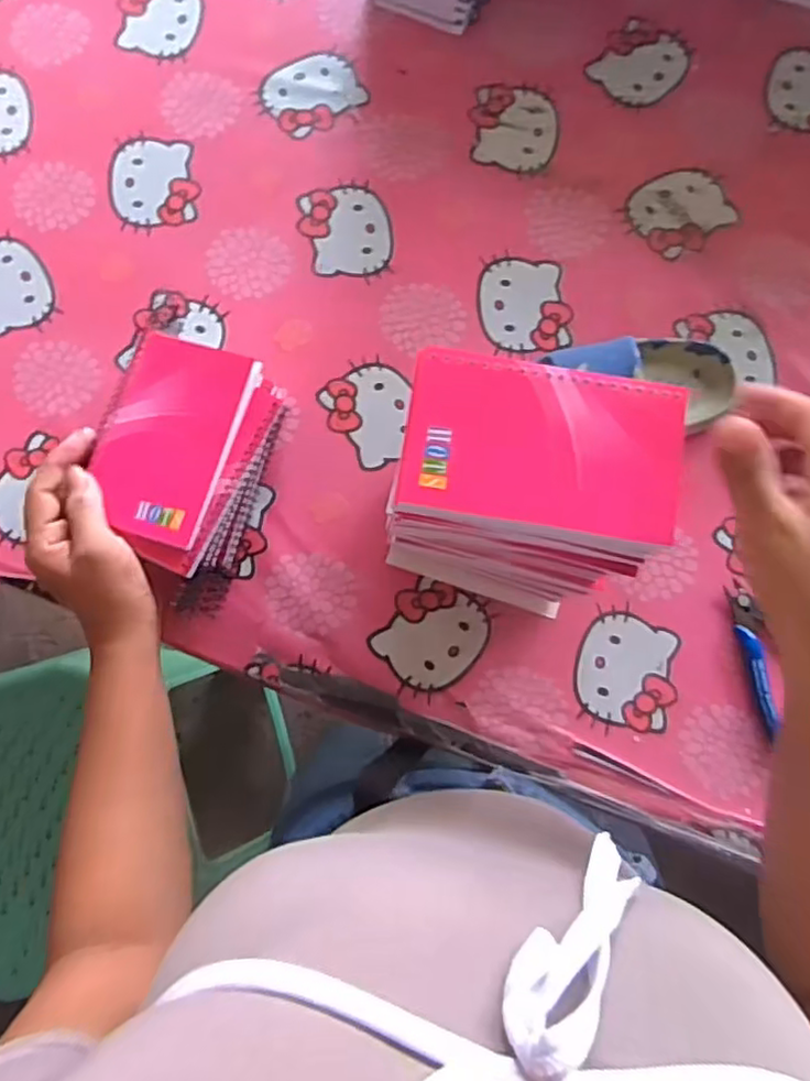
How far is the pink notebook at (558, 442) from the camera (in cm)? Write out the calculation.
Edges: (406, 432), (682, 476)
True size ≈ 13.7 cm
Size in pixels = √((682 − 406)² + (476 − 432)²) = 279 px
Focal length ≈ 720 px
Depth = focal length × true size / size in pixels = 720 × 13.7 / 279 = 35.4 cm
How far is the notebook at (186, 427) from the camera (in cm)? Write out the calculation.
Edges: (202, 345), (126, 536)
True size ≈ 13.3 cm
Size in pixels = √((202 − 126)² + (536 − 345)²) = 206 px
Depth = focal length × true size / size in pixels = 720 × 13.3 / 206 = 46.5 cm
